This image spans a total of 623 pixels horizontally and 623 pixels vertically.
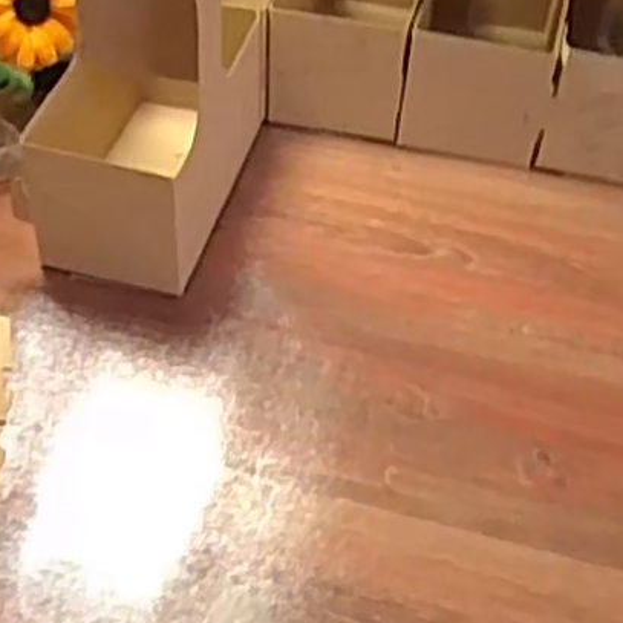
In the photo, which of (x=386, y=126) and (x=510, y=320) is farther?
(x=386, y=126)

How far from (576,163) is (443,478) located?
0.888 feet

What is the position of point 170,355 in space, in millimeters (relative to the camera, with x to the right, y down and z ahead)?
(-79, 24, 579)

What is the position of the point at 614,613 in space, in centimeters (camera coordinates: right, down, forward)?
(13.4, 13.3, 48.4)

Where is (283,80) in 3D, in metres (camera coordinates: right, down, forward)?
(-0.019, -0.160, 0.707)

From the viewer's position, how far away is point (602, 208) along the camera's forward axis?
0.68 m

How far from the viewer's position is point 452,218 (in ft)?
2.20

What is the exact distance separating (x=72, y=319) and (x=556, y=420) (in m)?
0.27

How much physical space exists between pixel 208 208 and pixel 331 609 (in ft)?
0.83

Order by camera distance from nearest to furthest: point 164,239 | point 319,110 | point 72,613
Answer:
point 72,613 → point 164,239 → point 319,110

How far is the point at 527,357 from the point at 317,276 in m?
0.13

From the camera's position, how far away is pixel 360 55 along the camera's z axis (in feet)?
2.23

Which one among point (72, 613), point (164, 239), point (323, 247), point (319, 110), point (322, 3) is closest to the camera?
point (72, 613)

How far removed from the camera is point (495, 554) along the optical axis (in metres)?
0.51

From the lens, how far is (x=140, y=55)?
0.60 meters

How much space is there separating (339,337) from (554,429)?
4.98 inches

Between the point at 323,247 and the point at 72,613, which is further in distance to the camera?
the point at 323,247

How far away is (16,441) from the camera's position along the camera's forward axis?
0.53 metres

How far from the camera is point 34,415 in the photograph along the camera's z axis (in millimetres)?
545

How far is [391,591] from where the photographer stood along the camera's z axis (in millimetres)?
488

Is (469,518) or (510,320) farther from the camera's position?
(510,320)

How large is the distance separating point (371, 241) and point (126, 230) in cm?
15.9

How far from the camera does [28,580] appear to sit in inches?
18.79
